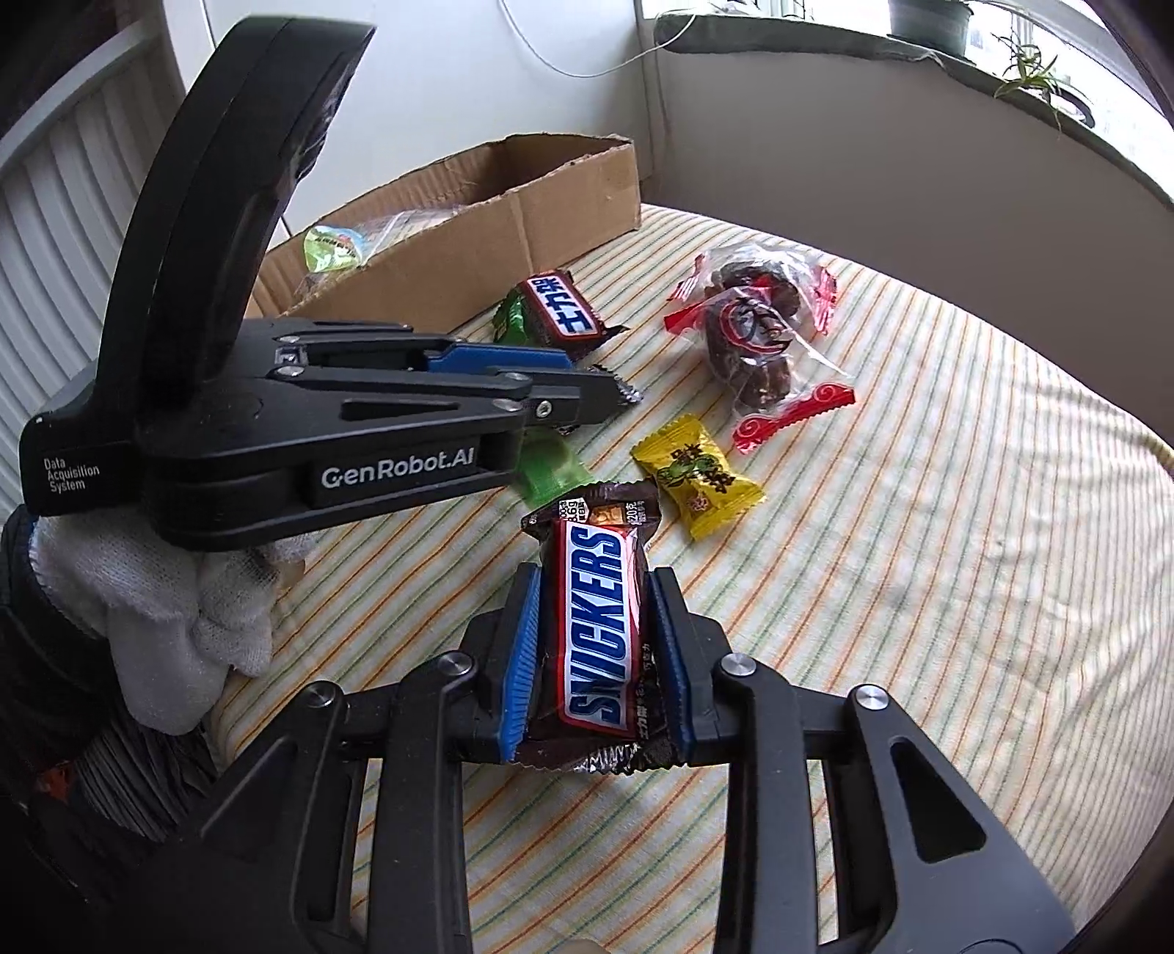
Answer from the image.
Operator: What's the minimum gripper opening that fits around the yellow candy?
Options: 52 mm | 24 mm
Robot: 24 mm
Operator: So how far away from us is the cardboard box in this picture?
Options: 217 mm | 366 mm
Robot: 217 mm
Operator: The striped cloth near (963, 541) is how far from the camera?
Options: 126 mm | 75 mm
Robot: 126 mm
